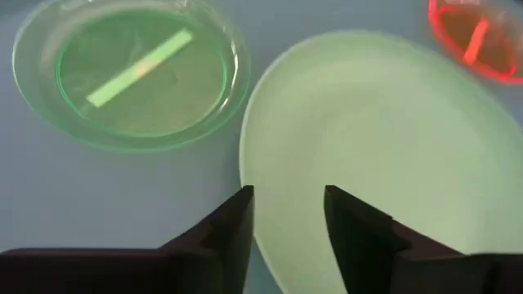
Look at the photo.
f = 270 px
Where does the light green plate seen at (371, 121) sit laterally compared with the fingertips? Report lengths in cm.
right 8.0

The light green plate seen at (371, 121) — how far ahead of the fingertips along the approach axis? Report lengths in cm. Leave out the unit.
12.1

